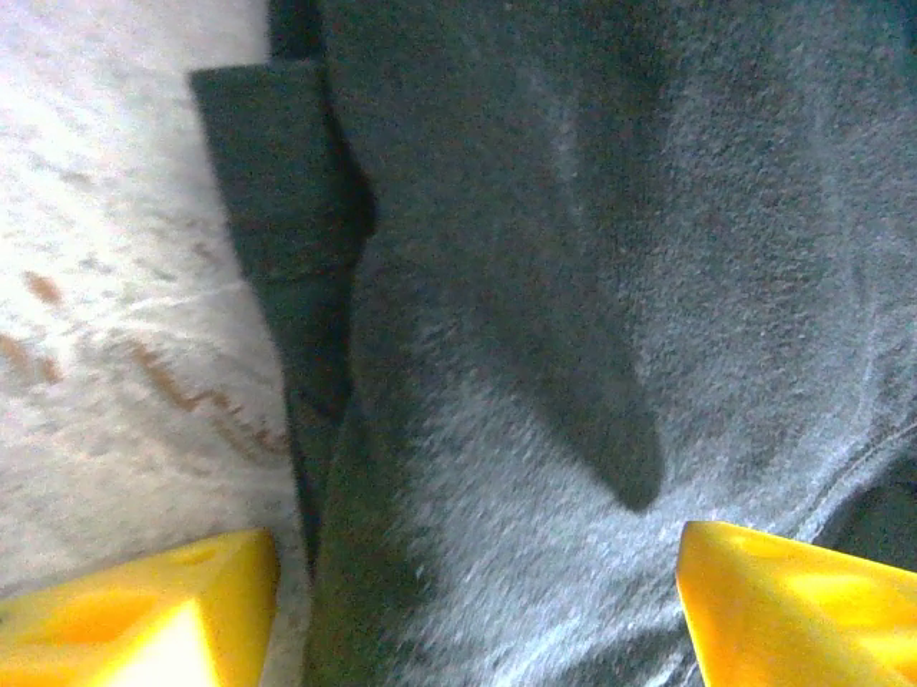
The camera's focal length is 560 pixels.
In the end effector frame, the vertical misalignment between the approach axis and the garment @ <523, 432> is 2.5cm up.
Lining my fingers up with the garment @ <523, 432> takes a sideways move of 0.7cm to the right.
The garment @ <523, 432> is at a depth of 8.2cm.
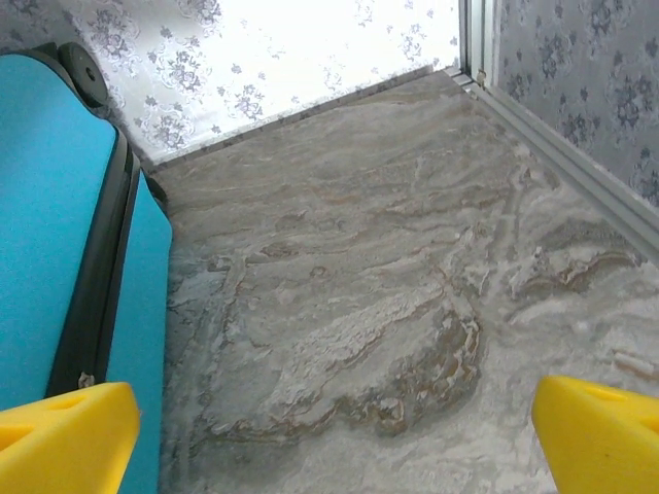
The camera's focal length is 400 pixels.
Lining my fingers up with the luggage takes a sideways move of 16.3cm to the left.
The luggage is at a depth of 26.5cm.
